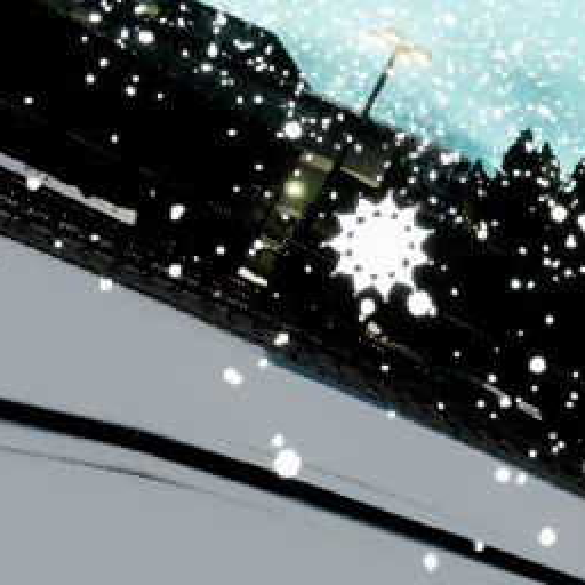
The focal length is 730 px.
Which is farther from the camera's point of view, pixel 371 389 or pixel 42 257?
pixel 371 389

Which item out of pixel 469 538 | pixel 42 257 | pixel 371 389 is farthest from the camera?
pixel 371 389

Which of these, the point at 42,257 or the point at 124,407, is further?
the point at 42,257

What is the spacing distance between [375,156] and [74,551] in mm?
25615

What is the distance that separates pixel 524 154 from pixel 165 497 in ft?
82.4

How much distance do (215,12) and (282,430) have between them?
31509 millimetres

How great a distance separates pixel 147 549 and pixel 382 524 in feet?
11.7

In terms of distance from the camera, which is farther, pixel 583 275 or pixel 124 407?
pixel 583 275

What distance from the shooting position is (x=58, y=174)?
62.8ft

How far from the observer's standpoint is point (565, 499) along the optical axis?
1450 cm

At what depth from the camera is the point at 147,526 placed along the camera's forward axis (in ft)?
21.4

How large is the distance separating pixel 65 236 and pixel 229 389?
6.69 metres

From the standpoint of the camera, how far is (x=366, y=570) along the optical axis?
764cm

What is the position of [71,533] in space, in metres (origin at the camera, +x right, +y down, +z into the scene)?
(-1.44, 1.59, 5.93)

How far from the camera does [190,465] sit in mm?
8014

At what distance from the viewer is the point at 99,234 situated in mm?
17869

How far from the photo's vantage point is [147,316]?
12659 millimetres

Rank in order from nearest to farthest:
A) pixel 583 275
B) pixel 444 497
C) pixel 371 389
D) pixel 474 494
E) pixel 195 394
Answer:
1. pixel 195 394
2. pixel 444 497
3. pixel 474 494
4. pixel 371 389
5. pixel 583 275

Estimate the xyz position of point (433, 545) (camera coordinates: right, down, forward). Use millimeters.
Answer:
(1713, 2838, 9049)

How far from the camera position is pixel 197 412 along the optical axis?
8.98 m

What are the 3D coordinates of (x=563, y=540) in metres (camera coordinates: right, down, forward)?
(4.08, 3.60, 11.18)

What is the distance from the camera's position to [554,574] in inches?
381

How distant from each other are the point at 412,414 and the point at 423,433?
7.50 feet
